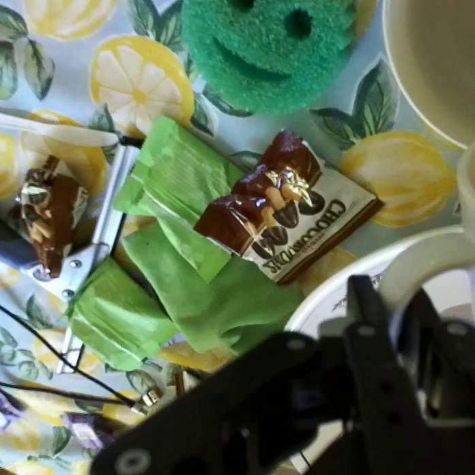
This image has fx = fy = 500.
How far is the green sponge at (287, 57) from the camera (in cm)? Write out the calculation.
Physical size ~ 9.4 cm
Endpoints: (189, 57), (346, 57)
Size in the image = 346 - 189 = 157 px
Depth = focal length * physical size / size in the image = 500 * 9.4 / 157 = 29.9 cm
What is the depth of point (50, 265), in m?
0.400
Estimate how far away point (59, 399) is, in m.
0.566
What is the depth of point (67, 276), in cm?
43.3
